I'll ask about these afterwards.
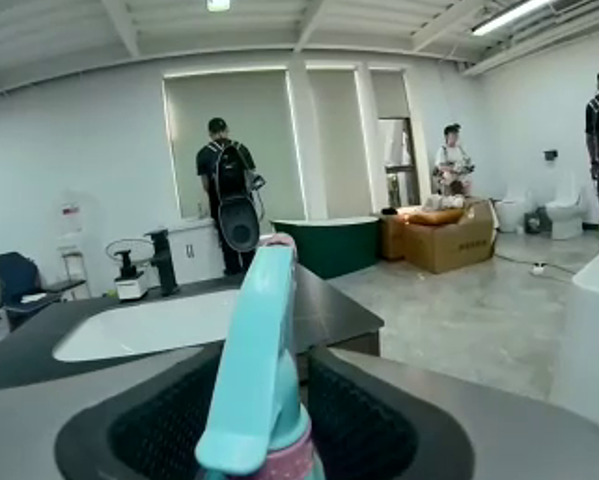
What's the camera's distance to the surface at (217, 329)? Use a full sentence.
From the lens, the surface at (217, 329) is about 0.59 metres away.
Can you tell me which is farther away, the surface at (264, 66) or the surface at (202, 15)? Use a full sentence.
Measured from the camera, the farther of the surface at (264, 66) and the surface at (202, 15) is the surface at (264, 66).
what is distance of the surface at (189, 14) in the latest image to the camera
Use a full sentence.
The surface at (189, 14) in the latest image is at a depth of 2.23 metres.
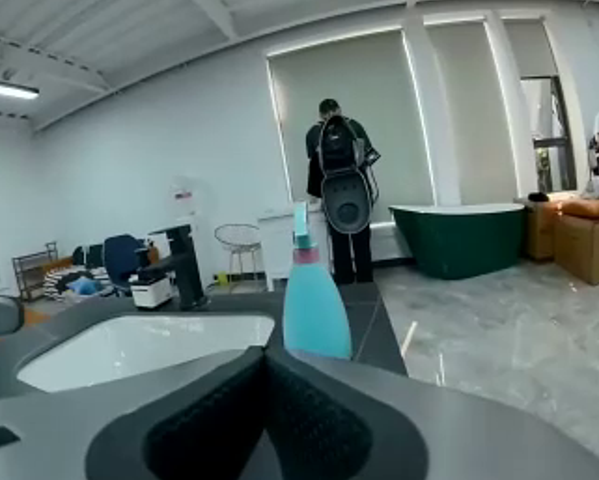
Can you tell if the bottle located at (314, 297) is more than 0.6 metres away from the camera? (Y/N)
N
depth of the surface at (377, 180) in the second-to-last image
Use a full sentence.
The depth of the surface at (377, 180) in the second-to-last image is 3.91 metres.
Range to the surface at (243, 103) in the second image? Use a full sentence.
In camera coordinates, the surface at (243, 103) in the second image has a depth of 2.96 metres.
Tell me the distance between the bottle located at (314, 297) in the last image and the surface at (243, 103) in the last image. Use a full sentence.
The real-world distance between the bottle located at (314, 297) in the last image and the surface at (243, 103) in the last image is approximately 3.16 metres.
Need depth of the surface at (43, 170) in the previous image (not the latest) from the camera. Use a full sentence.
Measured from the camera, the surface at (43, 170) in the previous image (not the latest) is 2.43 metres away.
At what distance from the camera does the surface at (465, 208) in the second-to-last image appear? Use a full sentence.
The distance from the camera to the surface at (465, 208) in the second-to-last image is 2.74 metres.
